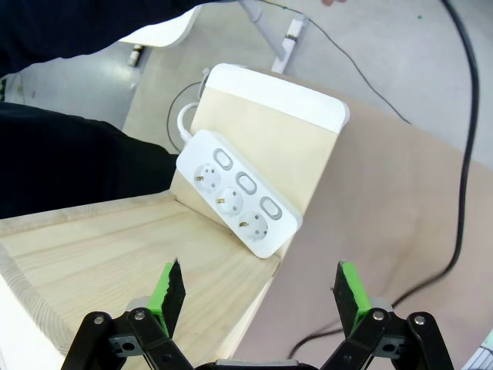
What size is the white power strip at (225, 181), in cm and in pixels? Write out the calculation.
Real size ≈ 17.9 cm
Opposite edges: (187, 143), (285, 241)
Apparent size = √((285 − 187)² + (241 − 143)²) = 139 px
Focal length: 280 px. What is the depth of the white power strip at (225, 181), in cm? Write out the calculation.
Distance = focal length × real size ÷ apparent size = 280 × 17.9 ÷ 139 = 36.1 cm
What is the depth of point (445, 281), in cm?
33.3
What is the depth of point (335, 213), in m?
0.389
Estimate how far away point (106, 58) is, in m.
1.790
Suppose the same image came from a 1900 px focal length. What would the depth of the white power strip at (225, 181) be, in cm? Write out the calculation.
Distance = focal length × real size ÷ apparent size = 1900 × 17.9 ÷ 139 = 244.7 cm
